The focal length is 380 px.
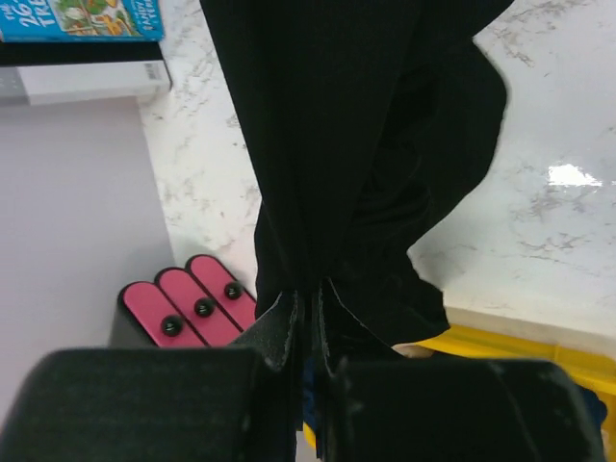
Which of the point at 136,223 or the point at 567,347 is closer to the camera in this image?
the point at 567,347

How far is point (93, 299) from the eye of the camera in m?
0.631

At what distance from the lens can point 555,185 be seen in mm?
340

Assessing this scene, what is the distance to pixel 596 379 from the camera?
1.050 feet

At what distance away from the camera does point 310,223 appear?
0.135m

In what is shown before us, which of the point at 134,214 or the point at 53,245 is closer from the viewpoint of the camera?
the point at 53,245

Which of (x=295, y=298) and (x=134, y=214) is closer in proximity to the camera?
(x=295, y=298)

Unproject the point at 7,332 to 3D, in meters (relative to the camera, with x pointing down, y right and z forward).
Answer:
(0.144, -0.441, 0.537)

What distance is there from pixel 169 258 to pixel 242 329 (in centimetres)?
25.7

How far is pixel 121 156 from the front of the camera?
0.649m

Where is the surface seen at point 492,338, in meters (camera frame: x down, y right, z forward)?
(0.114, 0.193, 0.404)

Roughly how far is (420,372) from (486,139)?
1.189 feet

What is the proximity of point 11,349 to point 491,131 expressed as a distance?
0.689m

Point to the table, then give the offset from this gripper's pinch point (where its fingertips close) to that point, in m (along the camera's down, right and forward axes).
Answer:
(575,175), offset (-0.069, 0.233, 0.180)

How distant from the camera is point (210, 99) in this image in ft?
1.820

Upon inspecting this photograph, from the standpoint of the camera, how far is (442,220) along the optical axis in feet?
1.345

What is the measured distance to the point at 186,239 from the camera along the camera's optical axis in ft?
2.298

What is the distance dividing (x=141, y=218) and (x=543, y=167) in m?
0.630
